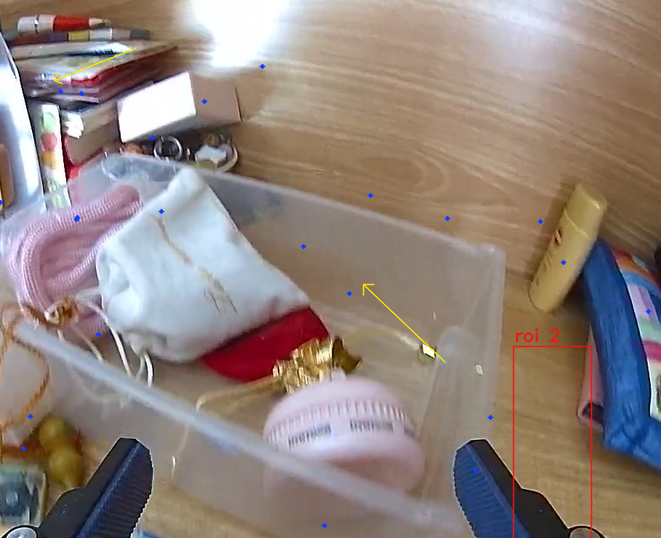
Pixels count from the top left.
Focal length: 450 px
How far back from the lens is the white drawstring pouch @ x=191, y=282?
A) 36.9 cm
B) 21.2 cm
B) 21.2 cm
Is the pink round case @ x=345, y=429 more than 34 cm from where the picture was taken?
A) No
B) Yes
A) No
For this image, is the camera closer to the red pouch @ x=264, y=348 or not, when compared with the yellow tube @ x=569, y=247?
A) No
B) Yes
B) Yes
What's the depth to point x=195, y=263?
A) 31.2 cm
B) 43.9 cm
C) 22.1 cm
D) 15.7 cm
C) 22.1 cm
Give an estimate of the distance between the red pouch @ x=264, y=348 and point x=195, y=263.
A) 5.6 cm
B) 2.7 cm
A) 5.6 cm
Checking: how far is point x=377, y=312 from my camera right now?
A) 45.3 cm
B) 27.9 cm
B) 27.9 cm
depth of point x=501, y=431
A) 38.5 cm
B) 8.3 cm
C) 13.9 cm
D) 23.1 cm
D) 23.1 cm
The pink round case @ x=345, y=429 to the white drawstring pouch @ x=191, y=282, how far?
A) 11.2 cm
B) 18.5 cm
A) 11.2 cm
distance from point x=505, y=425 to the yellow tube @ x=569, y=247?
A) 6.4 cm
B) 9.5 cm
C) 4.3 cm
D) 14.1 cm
D) 14.1 cm
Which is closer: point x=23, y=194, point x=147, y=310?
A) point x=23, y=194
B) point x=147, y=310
B) point x=147, y=310
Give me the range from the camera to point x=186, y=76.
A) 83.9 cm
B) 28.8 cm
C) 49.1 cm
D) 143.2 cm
B) 28.8 cm
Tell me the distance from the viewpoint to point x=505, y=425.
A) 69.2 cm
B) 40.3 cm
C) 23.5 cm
C) 23.5 cm
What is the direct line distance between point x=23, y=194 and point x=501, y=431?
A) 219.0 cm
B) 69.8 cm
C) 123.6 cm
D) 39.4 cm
D) 39.4 cm
